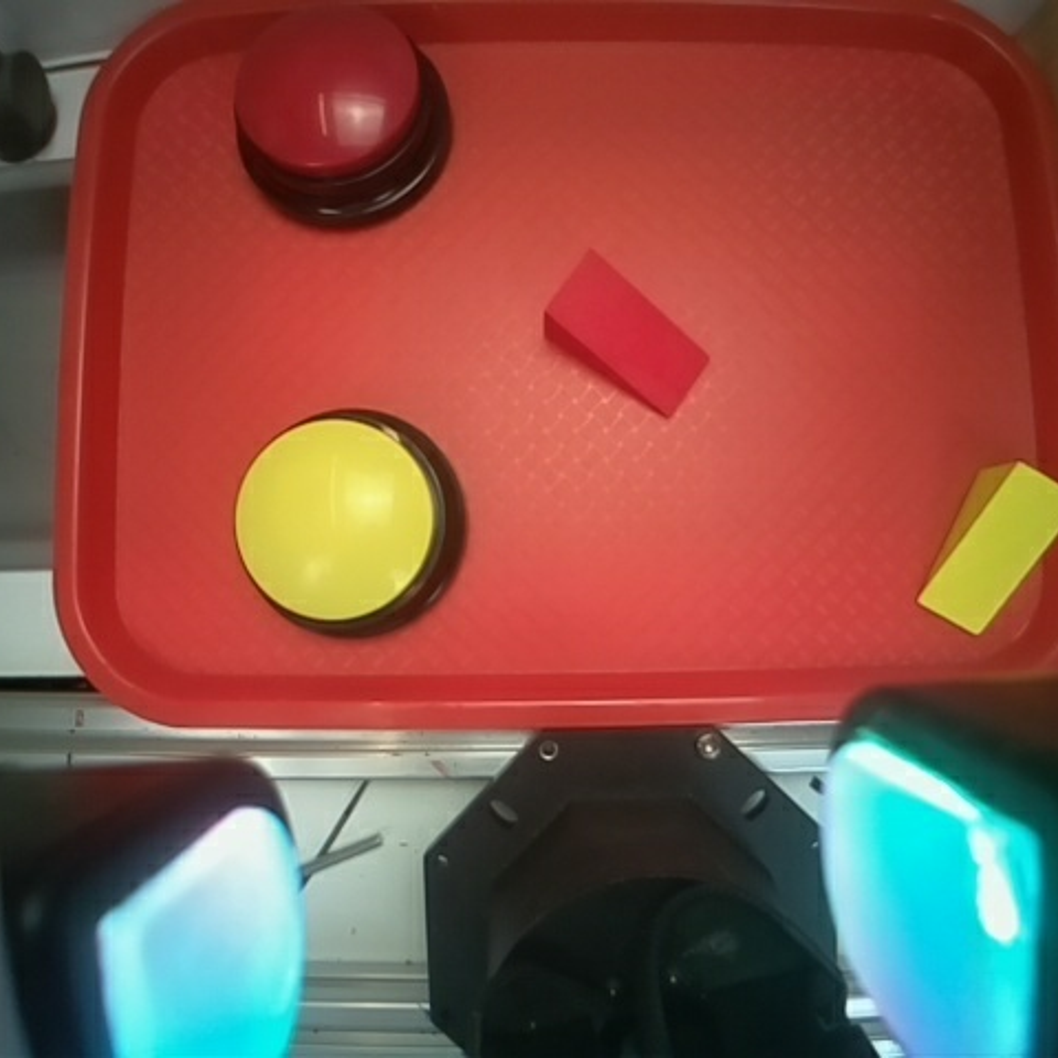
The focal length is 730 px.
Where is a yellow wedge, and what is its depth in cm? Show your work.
Pixel: (999, 547)
Edges: (951, 621), (1040, 472)
Apparent size = √((1040 − 951)² + (621 − 472)²) = 174 px
Physical size ≈ 6.5 cm
Depth = focal length × physical size / apparent size = 730 × 6.5 / 174 = 27.3 cm
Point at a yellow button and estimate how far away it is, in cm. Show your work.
Pixel: (340, 519)
Edges: (236, 520), (437, 520)
Apparent size = 437 − 236 = 201 px
Physical size ≈ 7.0 cm
Depth = focal length × physical size / apparent size = 730 × 7.0 / 201 = 25.4 cm
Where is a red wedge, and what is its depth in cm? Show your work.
Pixel: (629, 329)
Edges: (560, 286), (691, 389)
Apparent size = √((691 − 560)² + (389 − 286)²) = 167 px
Physical size ≈ 6.4 cm
Depth = focal length × physical size / apparent size = 730 × 6.4 / 167 = 28.0 cm
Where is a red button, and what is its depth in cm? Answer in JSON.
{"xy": [331, 100], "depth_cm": 25.5}
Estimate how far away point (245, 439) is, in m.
0.281
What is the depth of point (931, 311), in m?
0.291
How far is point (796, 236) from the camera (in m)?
0.290
